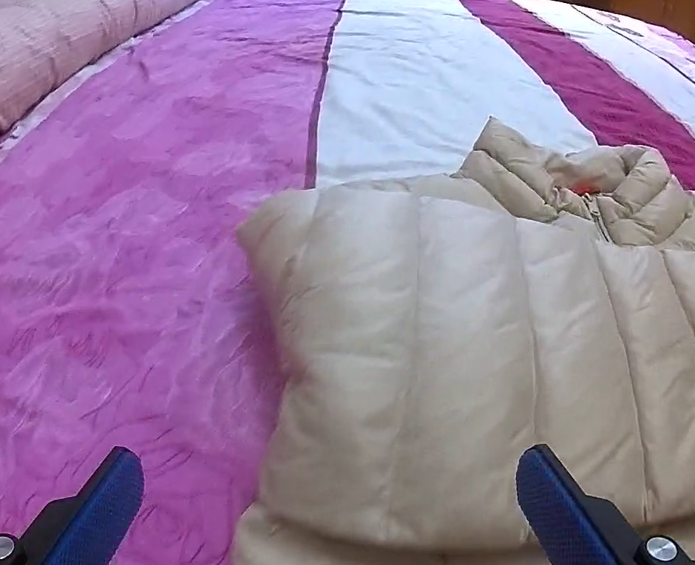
(1) Where in the image can you see a bed? Answer "null" if you can't see it.
Solution: (72,287)
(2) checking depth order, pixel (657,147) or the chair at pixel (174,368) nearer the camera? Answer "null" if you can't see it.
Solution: null
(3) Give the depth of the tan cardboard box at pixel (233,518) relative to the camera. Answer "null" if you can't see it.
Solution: null
